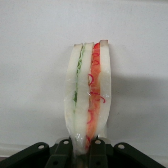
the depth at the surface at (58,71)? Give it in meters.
Approximately 0.217 meters
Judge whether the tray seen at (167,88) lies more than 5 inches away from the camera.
Yes
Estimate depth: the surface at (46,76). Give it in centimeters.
Approximately 22.1 centimeters
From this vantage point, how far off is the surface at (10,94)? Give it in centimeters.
Approximately 23.5 centimeters
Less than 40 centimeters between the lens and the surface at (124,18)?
Yes
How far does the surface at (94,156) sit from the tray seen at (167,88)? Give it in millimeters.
Approximately 170 millimeters
